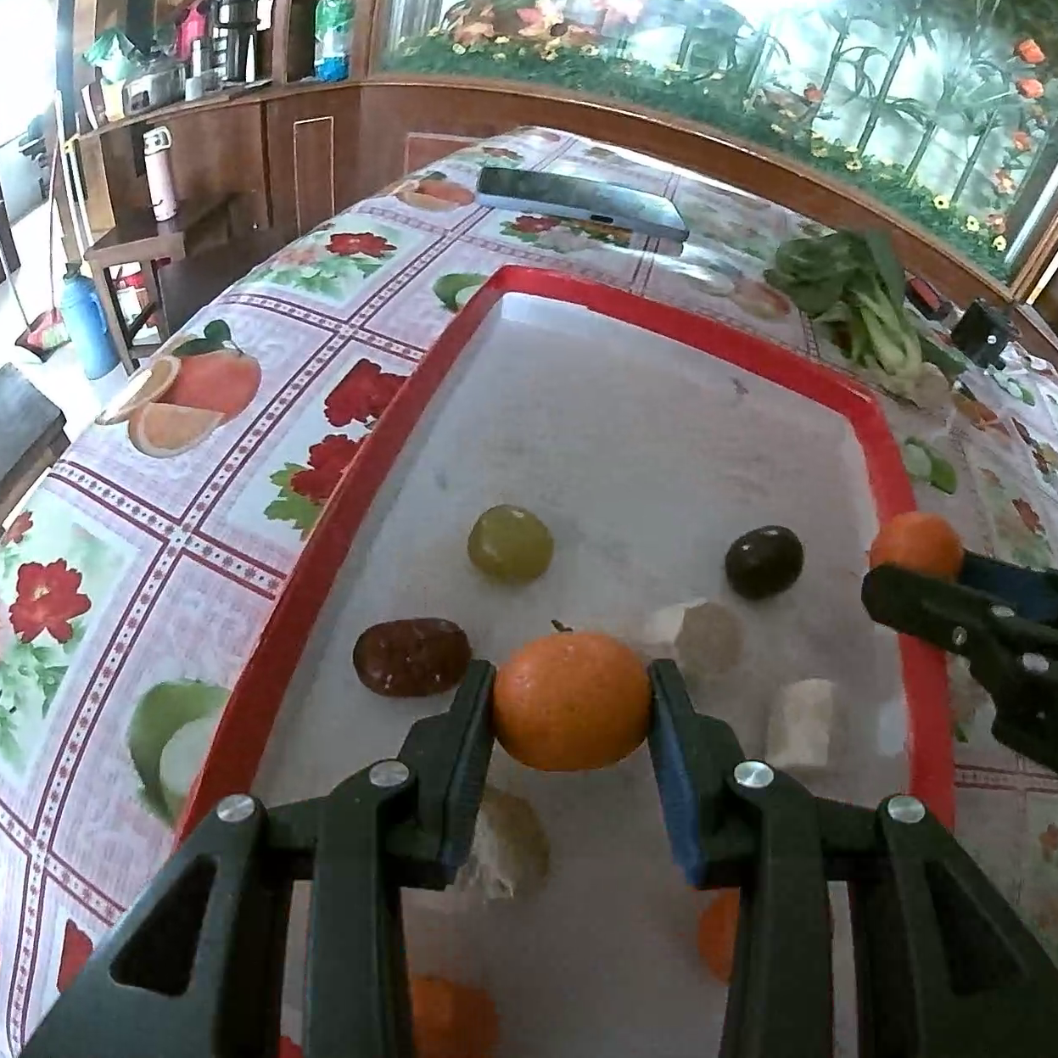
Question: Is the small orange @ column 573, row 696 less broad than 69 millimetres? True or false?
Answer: true

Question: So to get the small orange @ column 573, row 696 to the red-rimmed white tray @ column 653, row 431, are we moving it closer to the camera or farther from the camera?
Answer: farther

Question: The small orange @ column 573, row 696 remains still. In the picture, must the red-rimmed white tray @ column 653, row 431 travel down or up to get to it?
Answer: down

